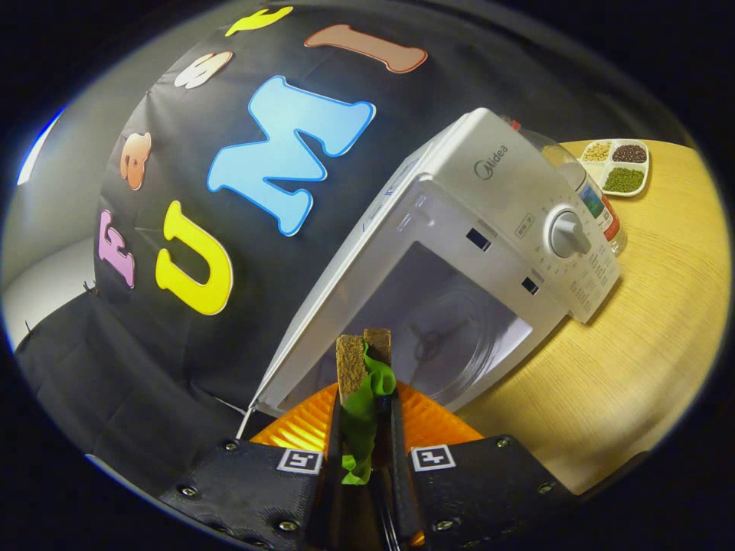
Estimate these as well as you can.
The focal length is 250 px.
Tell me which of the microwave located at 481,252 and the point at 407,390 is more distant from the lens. The microwave located at 481,252.
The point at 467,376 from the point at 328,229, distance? Approx. 0.42 m.
